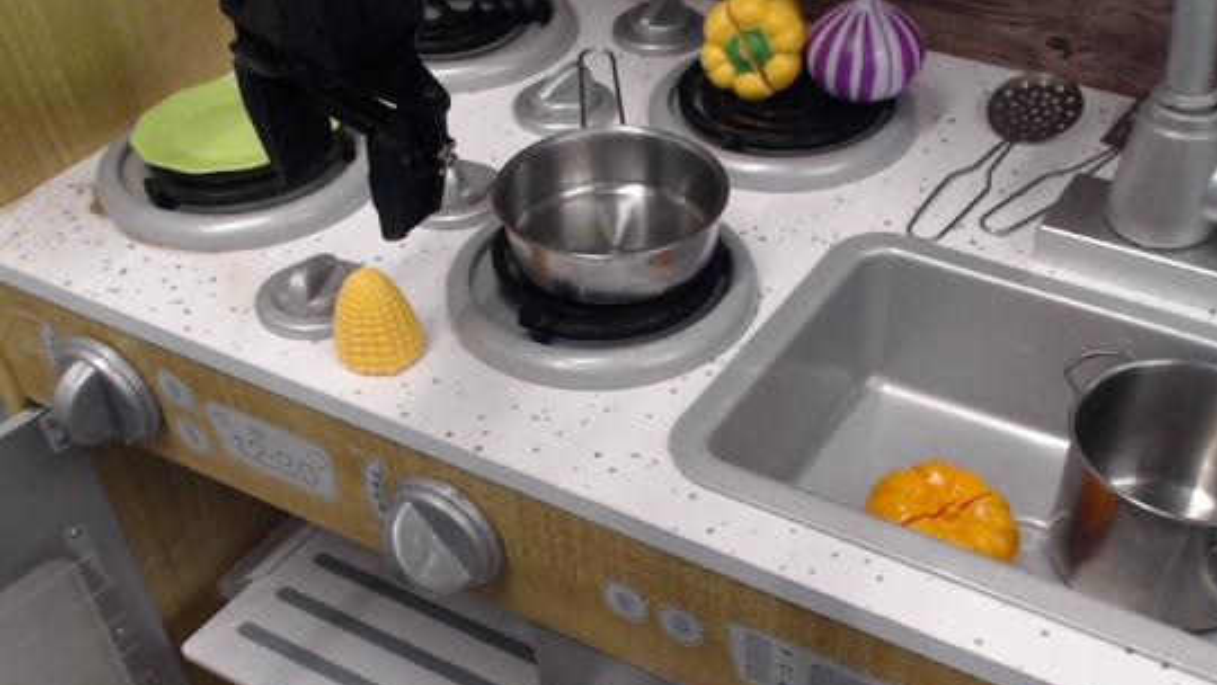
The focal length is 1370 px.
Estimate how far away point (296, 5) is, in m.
0.465
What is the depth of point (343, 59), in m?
0.477
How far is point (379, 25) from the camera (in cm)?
48.4
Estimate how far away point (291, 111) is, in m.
0.527
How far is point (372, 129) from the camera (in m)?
0.499
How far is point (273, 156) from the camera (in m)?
0.535
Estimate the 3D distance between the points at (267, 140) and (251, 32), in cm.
4.0
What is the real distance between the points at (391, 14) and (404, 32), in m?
0.011
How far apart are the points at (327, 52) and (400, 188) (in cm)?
5.1
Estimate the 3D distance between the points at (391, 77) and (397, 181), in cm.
3.6
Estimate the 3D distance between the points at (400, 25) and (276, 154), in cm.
7.8
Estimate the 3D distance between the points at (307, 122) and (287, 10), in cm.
7.0
